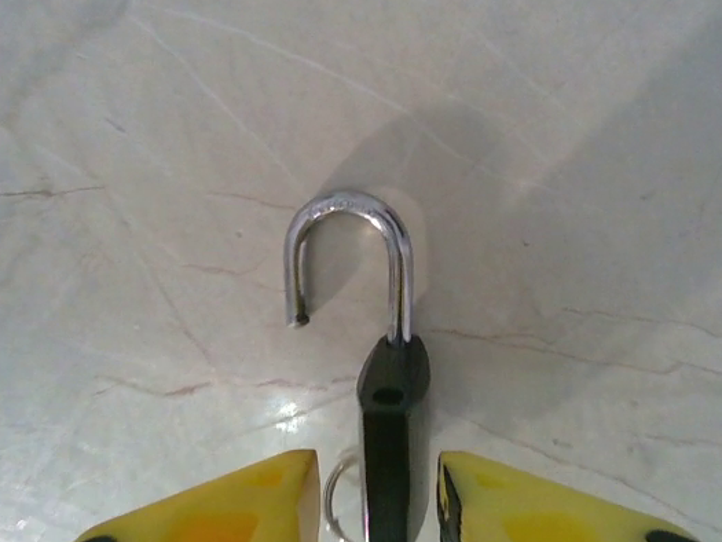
| front-most of the tiny dark padlock at column 395, row 445, the spot at pixel column 200, row 189 | the tiny dark padlock at column 395, row 445 |
| depth to the marble worktop at column 622, row 150 | 10 cm |
| the spot at pixel column 343, row 482 camera range | 13 cm |
| Euclidean the tiny dark padlock at column 395, row 445–the marble worktop at column 622, row 150 | 7 cm |
| depth of the spot at pixel column 491, row 52 | 10 cm |
| true distance the spot at pixel column 343, row 482 to the spot at pixel column 183, row 350 | 5 cm |
| distance between the spot at pixel column 575, row 384 and the spot at pixel column 272, row 209 | 7 cm |
